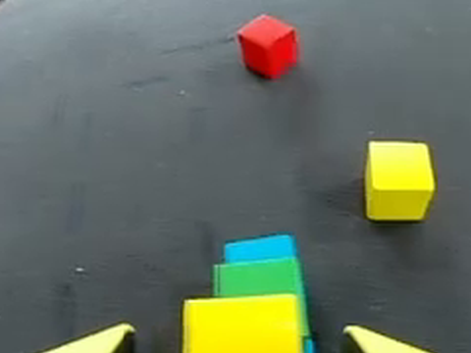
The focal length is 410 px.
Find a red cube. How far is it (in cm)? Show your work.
Location: (267, 40)
Edge pixels: (240, 47), (297, 47)
Size in pixels = 297 - 240 = 57 px
Physical size ≈ 4.1 cm
Distance from the camera = focal length · physical size / size in pixels = 410 · 4.1 / 57 = 29.5 cm
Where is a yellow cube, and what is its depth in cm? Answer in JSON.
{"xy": [399, 173], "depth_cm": 19.4}
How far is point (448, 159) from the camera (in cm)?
23.0
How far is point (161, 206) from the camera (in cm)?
24.3
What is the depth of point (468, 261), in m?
0.191
